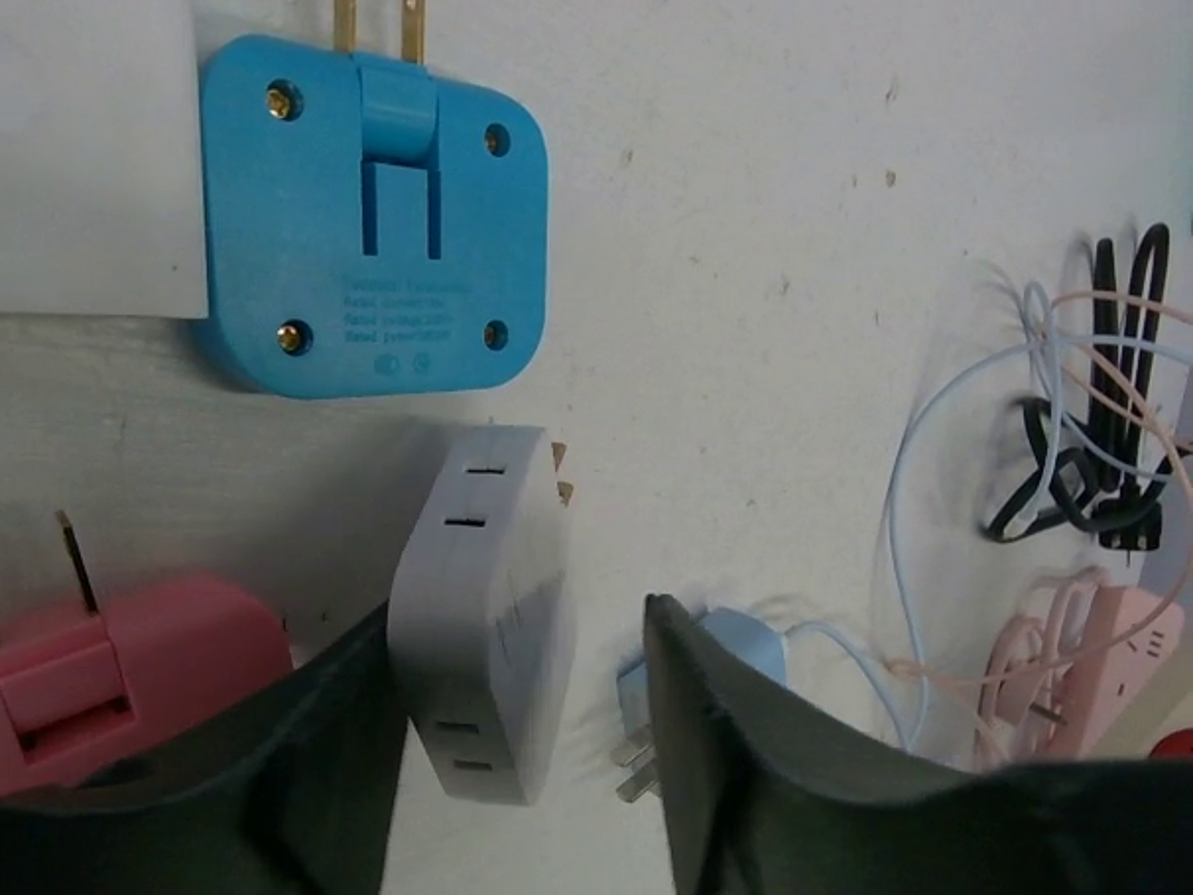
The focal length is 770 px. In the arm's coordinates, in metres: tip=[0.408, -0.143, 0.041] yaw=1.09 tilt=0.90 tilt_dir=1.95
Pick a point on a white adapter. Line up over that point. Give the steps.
White adapter: pixel (481, 630)
Going straight down, the gripper lands at: (533, 605)
Error right in the image ≈ -0.024 m
Error up in the image ≈ 0.008 m (measured in the arm's xy plane; from this camera angle, the point appears below the landing spot)
Image right, in the arm's axes = (cos(yaw), sin(yaw)) = (cos(1.09), sin(1.09)) = (0.462, 0.887)
Image up, in the arm's axes = (-sin(yaw), cos(yaw)) = (-0.887, 0.462)
Move = error right · image right + error up · image up = -0.024 · (0.462, 0.887) + 0.008 · (-0.887, 0.462) = (-0.018, -0.018) m
Target = tip + move = (0.408, -0.143) + (-0.018, -0.018) = (0.390, -0.161) m
Length of the move = √((-0.018)² + (-0.018)²) = 0.025 m
Lined up to begin with (within 0.02 m)? 0.025 ≥ 0.02, so no
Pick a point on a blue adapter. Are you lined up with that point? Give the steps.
Blue adapter: pixel (376, 185)
Going straight down, the gripper lands at: (533, 605)
Error right in the image ≈ -0.022 m
Error up in the image ≈ 0.077 m
Image right, in the arm's axes = (cos(yaw), sin(yaw)) = (cos(1.09), sin(1.09)) = (0.462, 0.887)
Image up, in the arm's axes = (-sin(yaw), cos(yaw)) = (-0.887, 0.462)
Move = error right · image right + error up · image up = -0.022 · (0.462, 0.887) + 0.077 · (-0.887, 0.462) = (-0.078, 0.016) m
Target = tip + move = (0.408, -0.143) + (-0.078, 0.016) = (0.330, -0.127) m
Length of the move = √((-0.078)² + 0.016²) = 0.080 m
Lined up (within 0.02 m)? 0.080 ≥ 0.02, so no
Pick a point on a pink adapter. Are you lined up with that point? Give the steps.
Pink adapter: pixel (79, 687)
Going straight down, the gripper lands at: (533, 605)
Error right in the image ≈ -0.073 m
Error up in the image ≈ 0.000 m
Image right, in the arm's axes = (cos(yaw), sin(yaw)) = (cos(1.09), sin(1.09)) = (0.462, 0.887)
Image up, in the arm's axes = (-sin(yaw), cos(yaw)) = (-0.887, 0.462)
Move = error right · image right + error up · image up = -0.073 · (0.462, 0.887) + 0.000 · (-0.887, 0.462) = (-0.034, -0.065) m
Target = tip + move = (0.408, -0.143) + (-0.034, -0.065) = (0.374, -0.208) m
Length of the move = √((-0.034)² + (-0.065)²) = 0.073 m
Lined up (within 0.02 m)? 0.073 ≥ 0.02, so no
